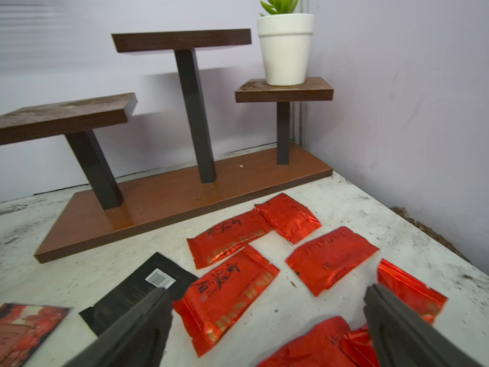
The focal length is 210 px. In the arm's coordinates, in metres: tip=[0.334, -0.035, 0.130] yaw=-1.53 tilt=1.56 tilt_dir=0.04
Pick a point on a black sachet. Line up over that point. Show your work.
Black sachet: at (138, 292)
Where the gripper would land: below the picture
Error right in the picture ~ -0.150 m
Error up in the picture ~ 0.085 m
Picture right, in the arm's axes = (cos(yaw), sin(yaw)) = (cos(-1.53), sin(-1.53)) = (0.041, -0.999)
Picture up, in the arm's axes = (-sin(yaw), cos(yaw)) = (0.999, 0.041)
Move = error right * picture right + error up * picture up = -0.150 * (0.041, -0.999) + 0.085 * (0.999, 0.041) = (0.079, 0.153) m
New position = tip + move = (0.334, -0.035) + (0.079, 0.153) = (0.413, 0.118) m
Distance to move = sqrt(0.079**2 + 0.153**2) = 0.172 m
Lined up to begin with (within 0.02 m)? 0.172 >= 0.02, so no
